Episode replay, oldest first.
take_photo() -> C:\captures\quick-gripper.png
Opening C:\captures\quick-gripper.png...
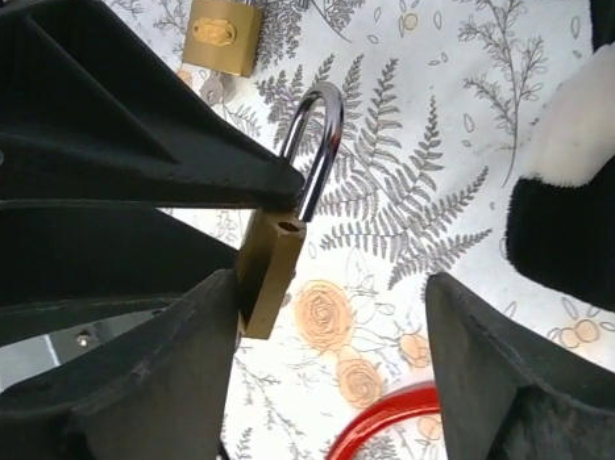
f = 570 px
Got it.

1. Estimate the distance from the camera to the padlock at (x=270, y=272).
14.5 cm.
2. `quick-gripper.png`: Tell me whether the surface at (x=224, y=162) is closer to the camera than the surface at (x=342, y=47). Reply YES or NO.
YES.
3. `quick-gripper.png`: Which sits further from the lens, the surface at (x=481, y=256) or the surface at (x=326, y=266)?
The surface at (x=326, y=266).
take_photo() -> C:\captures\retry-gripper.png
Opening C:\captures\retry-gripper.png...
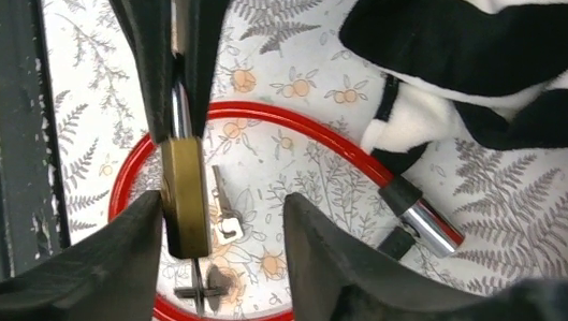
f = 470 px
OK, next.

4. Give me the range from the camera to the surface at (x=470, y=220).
34.2 cm.
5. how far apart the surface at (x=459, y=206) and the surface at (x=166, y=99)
27.4 cm.
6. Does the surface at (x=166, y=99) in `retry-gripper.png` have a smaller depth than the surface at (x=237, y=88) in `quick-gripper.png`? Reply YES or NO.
YES.
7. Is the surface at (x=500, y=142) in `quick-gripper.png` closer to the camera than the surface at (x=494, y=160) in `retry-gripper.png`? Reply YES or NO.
YES.
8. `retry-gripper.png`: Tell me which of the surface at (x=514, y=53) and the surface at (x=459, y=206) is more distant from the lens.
The surface at (x=459, y=206).
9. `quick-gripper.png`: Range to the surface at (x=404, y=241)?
28.1 cm.
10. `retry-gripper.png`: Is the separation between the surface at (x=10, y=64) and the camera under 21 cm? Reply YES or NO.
NO.
